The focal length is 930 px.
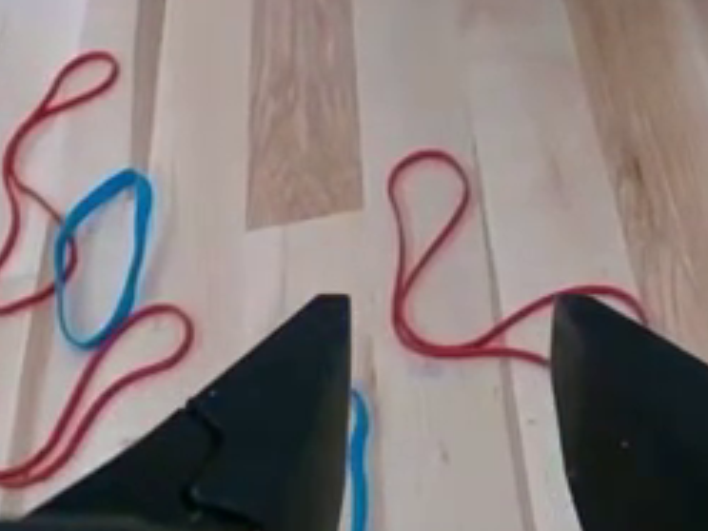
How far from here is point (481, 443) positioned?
28.7 cm

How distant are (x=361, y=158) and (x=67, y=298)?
0.411 feet

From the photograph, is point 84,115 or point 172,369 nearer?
point 172,369

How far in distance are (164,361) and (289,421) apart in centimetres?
26.8

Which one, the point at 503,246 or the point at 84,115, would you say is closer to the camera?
the point at 503,246

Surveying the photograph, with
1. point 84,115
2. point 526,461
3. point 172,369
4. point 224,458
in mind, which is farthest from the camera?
point 84,115

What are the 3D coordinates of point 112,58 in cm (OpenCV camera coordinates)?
(-11.1, -9.6, 42.1)

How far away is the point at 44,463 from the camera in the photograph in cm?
32.7

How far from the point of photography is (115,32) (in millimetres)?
430

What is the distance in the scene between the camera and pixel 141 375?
332mm

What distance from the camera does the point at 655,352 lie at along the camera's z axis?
88 mm

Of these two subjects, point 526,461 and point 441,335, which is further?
point 441,335

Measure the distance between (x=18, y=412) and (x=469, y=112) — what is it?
0.651 feet

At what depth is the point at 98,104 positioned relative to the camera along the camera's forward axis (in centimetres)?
40.8

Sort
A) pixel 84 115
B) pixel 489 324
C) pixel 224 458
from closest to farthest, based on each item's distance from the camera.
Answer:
pixel 224 458, pixel 489 324, pixel 84 115

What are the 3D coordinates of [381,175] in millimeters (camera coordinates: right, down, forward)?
(10, -34, 346)

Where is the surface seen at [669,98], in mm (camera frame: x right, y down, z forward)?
(114, -60, 327)

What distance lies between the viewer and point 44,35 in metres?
0.44

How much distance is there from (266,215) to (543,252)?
0.348ft

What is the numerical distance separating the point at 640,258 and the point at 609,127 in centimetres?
5.5

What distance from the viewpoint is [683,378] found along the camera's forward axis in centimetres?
8.2

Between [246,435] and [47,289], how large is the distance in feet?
1.02

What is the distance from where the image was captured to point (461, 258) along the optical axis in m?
0.32
